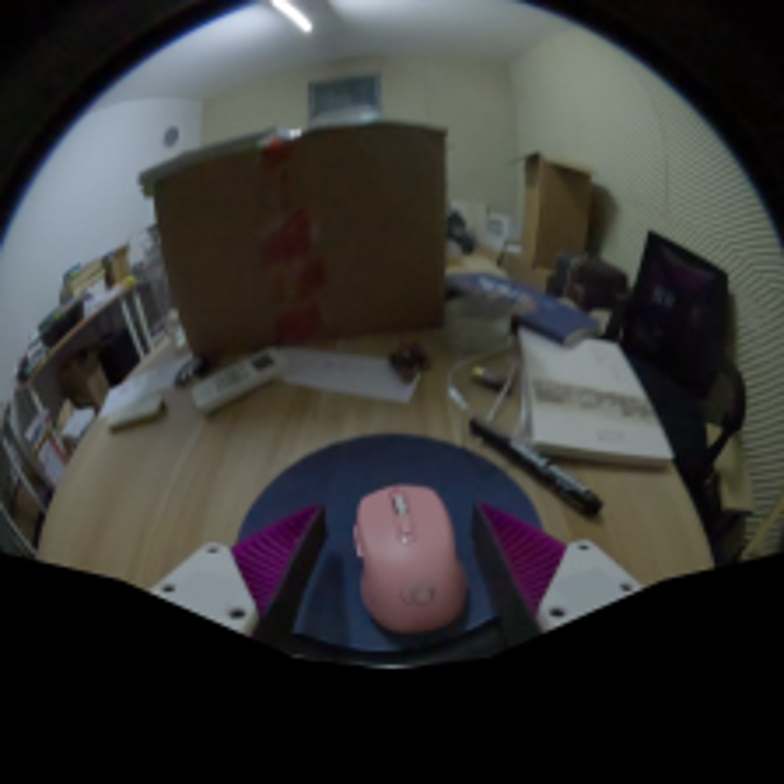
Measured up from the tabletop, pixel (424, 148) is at 275 mm.
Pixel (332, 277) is 98 mm above the tabletop.
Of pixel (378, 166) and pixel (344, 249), pixel (378, 166) is higher.
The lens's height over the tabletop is 209 mm.
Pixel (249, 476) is 0 mm above the tabletop.
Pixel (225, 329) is 47 mm above the tabletop.
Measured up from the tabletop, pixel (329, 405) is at 0 mm.
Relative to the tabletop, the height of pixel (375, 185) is 221 mm.
